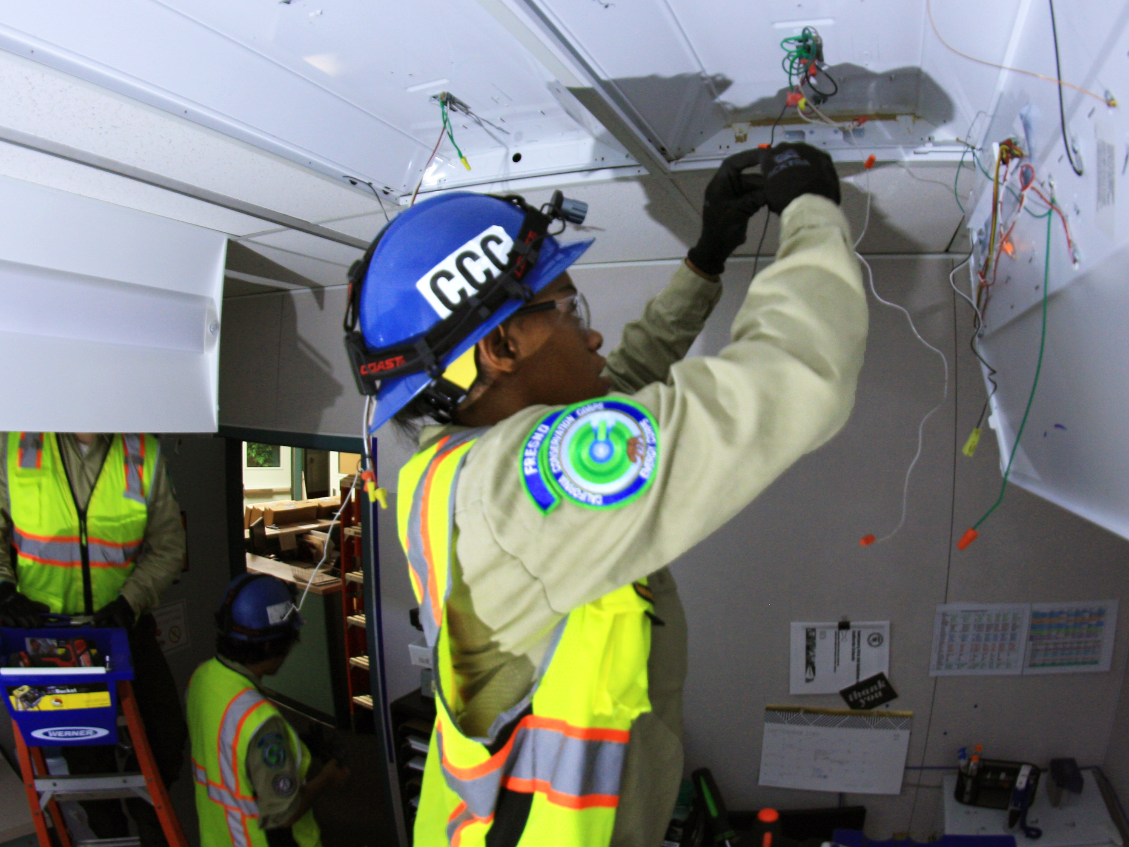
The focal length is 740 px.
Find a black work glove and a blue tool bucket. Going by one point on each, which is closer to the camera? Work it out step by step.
Black work glove: at (728, 211), depth ~ 100.3 cm
Blue tool bucket: at (63, 718), depth ~ 163.3 cm
Comparison: 100.3 < 163.3
Answer: black work glove
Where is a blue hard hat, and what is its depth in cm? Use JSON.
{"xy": [442, 279], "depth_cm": 86.5}
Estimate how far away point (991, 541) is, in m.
1.563
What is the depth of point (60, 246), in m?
1.345
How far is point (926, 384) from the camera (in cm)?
157.6
